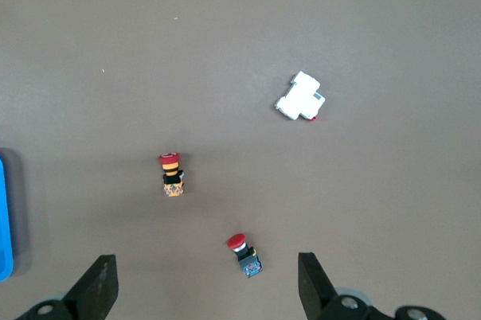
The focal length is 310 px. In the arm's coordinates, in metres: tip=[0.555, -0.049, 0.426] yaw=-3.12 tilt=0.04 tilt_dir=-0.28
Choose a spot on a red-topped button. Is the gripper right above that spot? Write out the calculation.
Red-topped button: at (236, 241)
Spot straight below the gripper: (229, 154)
Offset right in the picture ≈ 0.010 m
Offset up in the picture ≈ -0.165 m
Picture right, in the arm's axes = (cos(yaw), sin(yaw)) = (cos(-3.12), sin(-3.12)) = (-1.000, -0.022)
Picture up, in the arm's axes = (-sin(yaw), cos(yaw)) = (0.022, -1.000)
Move = offset right × picture right + offset up × picture up = 0.010 × (-1.000, -0.022) + (-0.165) × (0.022, -1.000) = (-0.014, 0.165) m
Target = tip + move = (0.555, -0.049) + (-0.014, 0.165) = (0.541, 0.116) m
Distance to move = √((-0.014)² + 0.165²) = 0.166 m
Lined up (within 0.02 m)? 0.166 ≥ 0.02, so no
